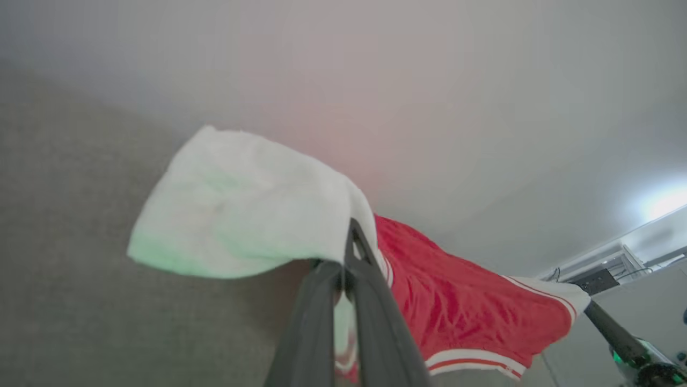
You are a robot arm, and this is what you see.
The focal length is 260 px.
proximity winner the surface at (52, 299) vs the surface at (321, 87) = surface at (52, 299)
Distance (the surface at (105, 371), the surface at (238, 337)) (centimeters) = 8.7
the surface at (364, 77) depth estimate (centimeters) = 30.5
sensor-to-surface at (238, 337) distance (centimeters) = 21.3
